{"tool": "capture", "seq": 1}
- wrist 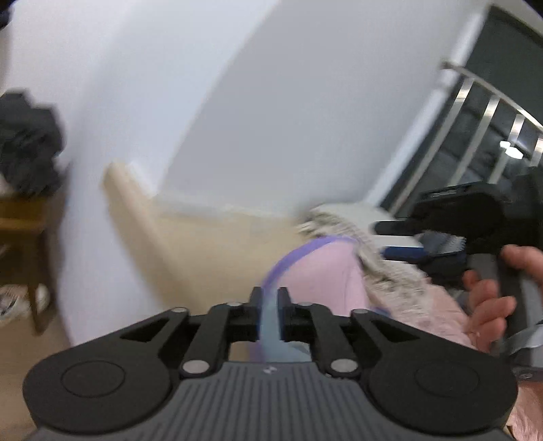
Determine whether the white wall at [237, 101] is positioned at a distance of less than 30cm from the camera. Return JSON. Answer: {"result": true}
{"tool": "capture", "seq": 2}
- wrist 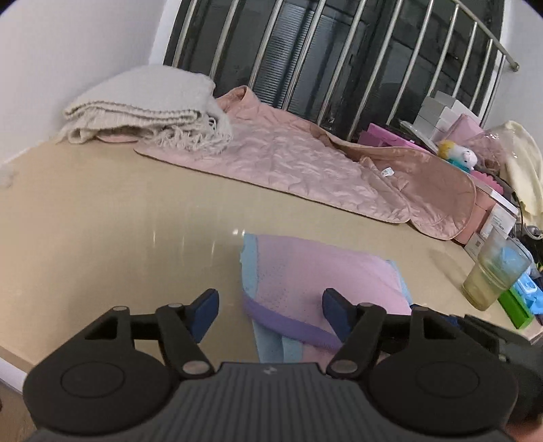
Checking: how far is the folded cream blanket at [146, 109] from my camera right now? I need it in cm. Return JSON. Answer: {"result_cm": 36}
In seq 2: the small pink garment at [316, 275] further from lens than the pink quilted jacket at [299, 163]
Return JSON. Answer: {"result": false}
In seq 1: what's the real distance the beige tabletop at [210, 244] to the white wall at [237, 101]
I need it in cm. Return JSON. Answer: {"result_cm": 16}
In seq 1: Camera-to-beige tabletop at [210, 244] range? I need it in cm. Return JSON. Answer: {"result_cm": 26}
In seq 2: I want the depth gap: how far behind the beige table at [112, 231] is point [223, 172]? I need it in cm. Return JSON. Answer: {"result_cm": 16}
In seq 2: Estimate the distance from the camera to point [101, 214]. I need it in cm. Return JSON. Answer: {"result_cm": 21}
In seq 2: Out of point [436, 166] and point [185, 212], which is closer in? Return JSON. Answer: {"result": "point [185, 212]"}
